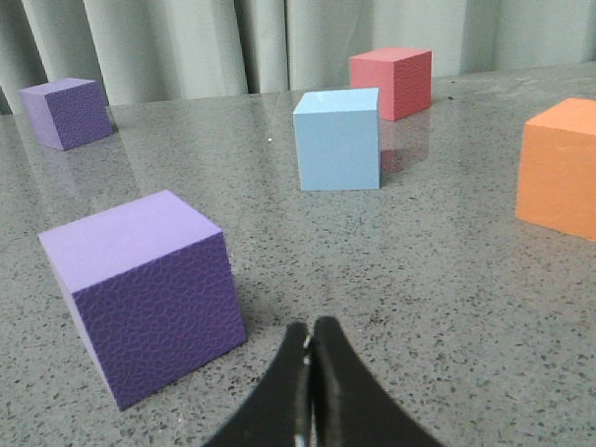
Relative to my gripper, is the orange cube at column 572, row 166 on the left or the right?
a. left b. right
b. right

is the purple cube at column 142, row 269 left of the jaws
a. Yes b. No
a. Yes

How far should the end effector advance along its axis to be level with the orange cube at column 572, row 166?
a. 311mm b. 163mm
b. 163mm

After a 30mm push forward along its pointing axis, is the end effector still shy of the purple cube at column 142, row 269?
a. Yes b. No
a. Yes

